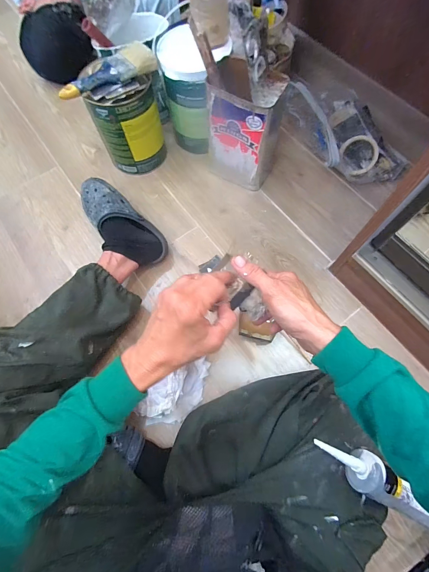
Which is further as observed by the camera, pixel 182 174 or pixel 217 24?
pixel 182 174

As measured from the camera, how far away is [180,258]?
685 mm

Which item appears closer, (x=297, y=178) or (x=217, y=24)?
(x=217, y=24)

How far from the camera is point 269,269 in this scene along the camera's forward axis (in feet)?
2.085

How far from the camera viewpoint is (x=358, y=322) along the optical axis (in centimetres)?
60.8

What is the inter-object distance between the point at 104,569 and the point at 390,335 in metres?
0.630

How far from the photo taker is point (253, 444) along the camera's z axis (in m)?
0.465

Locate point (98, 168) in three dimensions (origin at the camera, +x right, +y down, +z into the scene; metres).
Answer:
(-0.327, -0.334, 0.793)

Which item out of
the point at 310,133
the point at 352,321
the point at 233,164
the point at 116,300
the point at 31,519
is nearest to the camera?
the point at 31,519

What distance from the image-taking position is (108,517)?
0.386m

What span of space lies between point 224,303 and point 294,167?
0.603m

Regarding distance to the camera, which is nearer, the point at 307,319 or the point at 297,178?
the point at 307,319

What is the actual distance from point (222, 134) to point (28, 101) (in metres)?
0.681

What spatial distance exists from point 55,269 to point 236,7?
2.860 feet

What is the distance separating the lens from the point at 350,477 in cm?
38.2

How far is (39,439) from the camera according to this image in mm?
274

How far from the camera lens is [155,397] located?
21.27 inches

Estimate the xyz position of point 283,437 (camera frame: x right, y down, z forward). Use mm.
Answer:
(115, 250, 452)

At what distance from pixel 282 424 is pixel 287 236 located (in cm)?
42.3

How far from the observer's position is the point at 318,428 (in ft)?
1.430

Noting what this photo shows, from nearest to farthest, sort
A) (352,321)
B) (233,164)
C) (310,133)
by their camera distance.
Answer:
(352,321) → (233,164) → (310,133)

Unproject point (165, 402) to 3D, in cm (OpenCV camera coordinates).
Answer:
(-9.3, 22.4, 53.3)

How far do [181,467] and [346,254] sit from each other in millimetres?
514
